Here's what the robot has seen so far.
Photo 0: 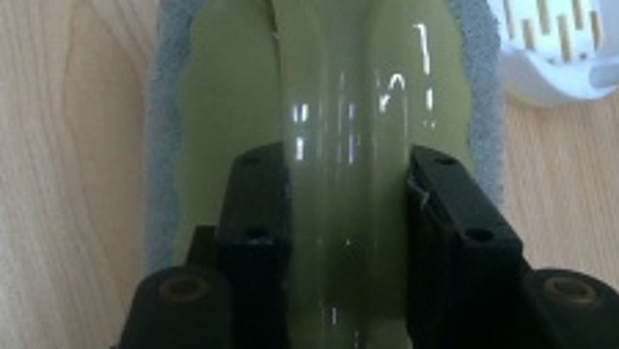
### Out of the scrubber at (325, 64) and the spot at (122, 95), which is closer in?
the scrubber at (325, 64)

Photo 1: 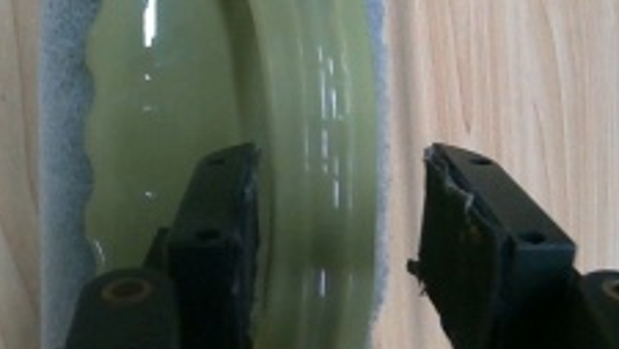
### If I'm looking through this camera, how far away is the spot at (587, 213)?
30.3 cm

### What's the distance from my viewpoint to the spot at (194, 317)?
7.1 cm

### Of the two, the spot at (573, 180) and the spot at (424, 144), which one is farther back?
the spot at (573, 180)

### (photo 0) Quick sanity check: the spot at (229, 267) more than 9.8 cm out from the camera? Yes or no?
no

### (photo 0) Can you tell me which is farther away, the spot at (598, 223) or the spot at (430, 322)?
the spot at (598, 223)

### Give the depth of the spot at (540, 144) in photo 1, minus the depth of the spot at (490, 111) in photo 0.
14.1 cm

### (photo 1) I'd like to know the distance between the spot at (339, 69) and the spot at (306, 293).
3.5 cm

